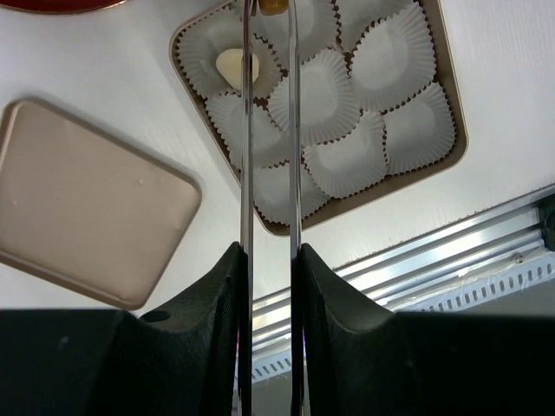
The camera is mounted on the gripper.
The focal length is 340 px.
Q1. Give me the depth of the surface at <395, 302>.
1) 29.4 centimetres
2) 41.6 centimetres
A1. 2

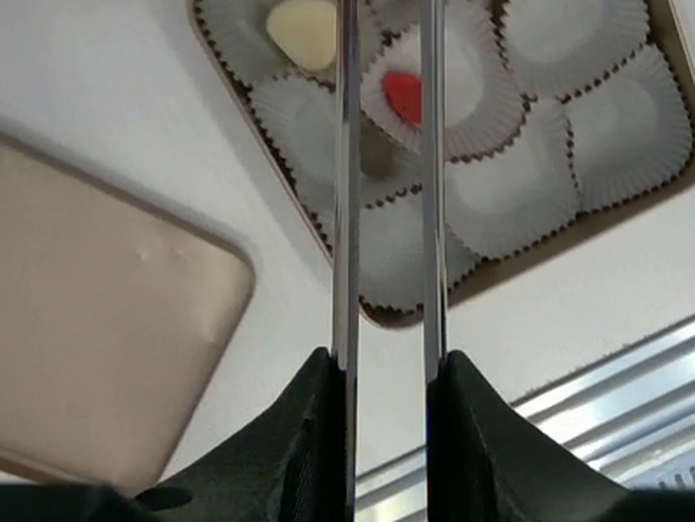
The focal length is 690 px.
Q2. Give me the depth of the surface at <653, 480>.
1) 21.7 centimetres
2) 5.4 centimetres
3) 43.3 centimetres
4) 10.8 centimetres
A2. 3

